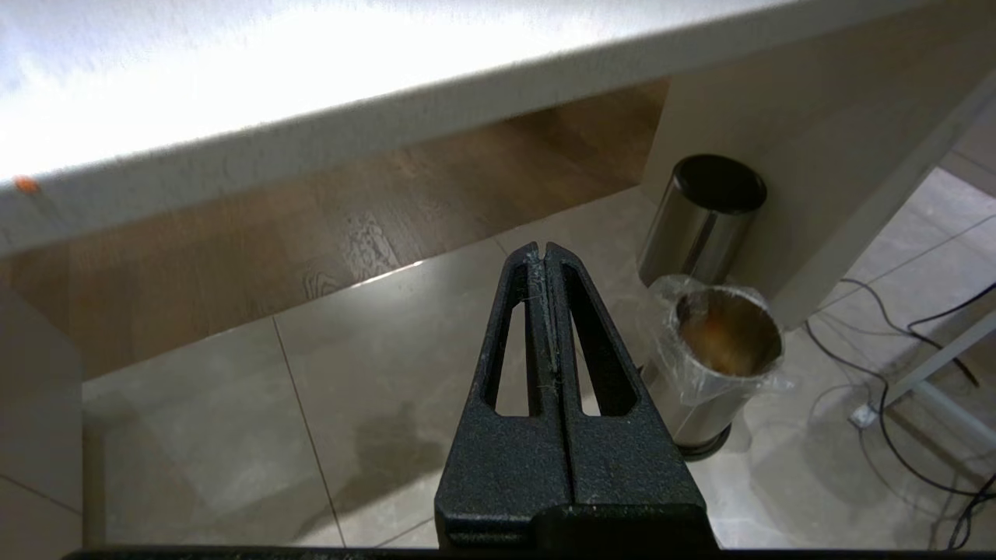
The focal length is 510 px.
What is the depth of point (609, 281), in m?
1.35
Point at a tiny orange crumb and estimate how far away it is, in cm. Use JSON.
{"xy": [26, 183], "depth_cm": 23.7}
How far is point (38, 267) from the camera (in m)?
1.31
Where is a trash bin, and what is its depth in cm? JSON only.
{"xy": [717, 191], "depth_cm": 109.7}
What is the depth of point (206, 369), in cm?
111.9
